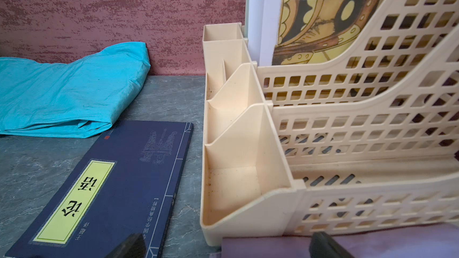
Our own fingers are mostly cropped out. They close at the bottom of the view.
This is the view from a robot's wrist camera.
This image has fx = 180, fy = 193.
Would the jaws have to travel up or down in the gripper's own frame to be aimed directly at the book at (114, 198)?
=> down
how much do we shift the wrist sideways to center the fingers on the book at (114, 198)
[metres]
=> 0.128 m left
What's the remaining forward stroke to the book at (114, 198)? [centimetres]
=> 9.4 cm
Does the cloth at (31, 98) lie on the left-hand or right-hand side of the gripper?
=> left
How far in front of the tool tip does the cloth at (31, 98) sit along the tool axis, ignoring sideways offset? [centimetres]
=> 25.7 cm
